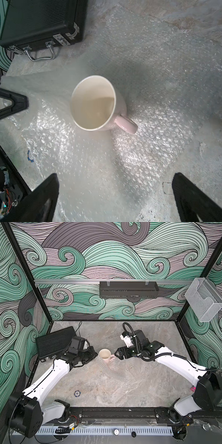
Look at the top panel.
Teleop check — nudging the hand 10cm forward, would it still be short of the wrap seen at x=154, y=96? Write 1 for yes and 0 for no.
1

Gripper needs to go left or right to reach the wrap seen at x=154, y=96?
Horizontally, the wrap seen at x=154, y=96 is offset from the gripper to the right.

